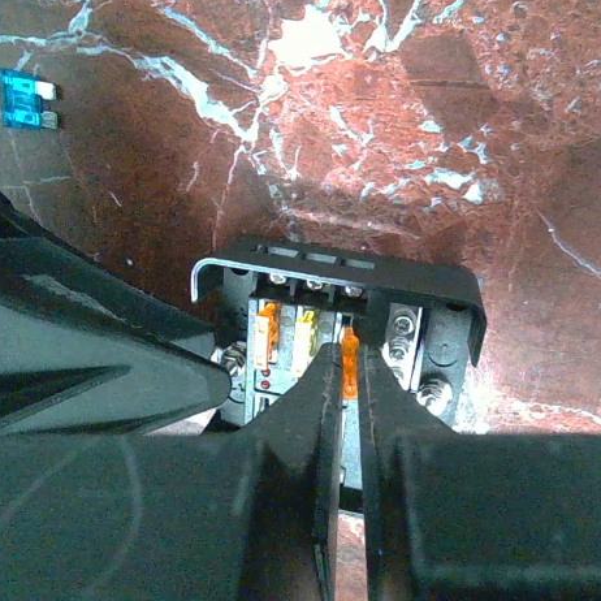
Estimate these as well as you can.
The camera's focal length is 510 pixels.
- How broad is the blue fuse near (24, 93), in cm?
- 1.8 centimetres
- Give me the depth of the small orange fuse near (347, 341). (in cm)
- 14.6 centimetres
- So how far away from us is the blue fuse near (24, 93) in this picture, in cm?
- 17.1 centimetres
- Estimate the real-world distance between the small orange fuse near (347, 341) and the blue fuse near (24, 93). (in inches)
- 5.5 inches
